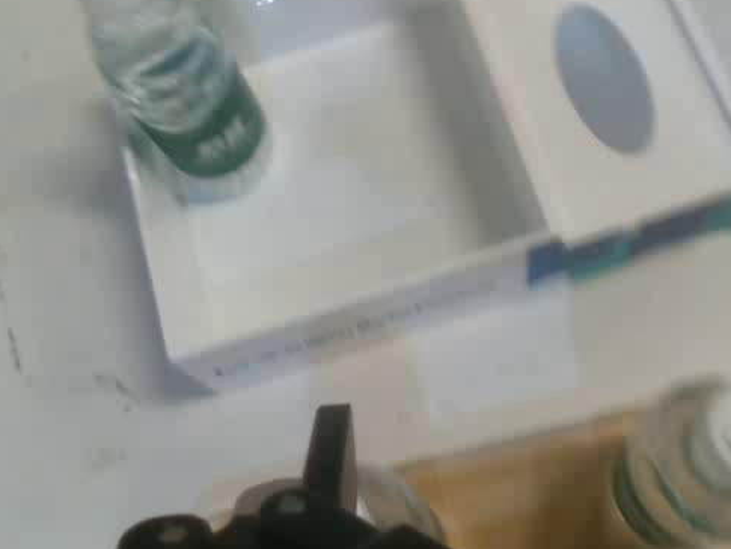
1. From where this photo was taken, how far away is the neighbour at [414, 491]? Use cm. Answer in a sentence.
I can't tell, because I don't see any neighbour.
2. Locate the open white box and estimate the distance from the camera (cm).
[351, 320], 44.5 cm
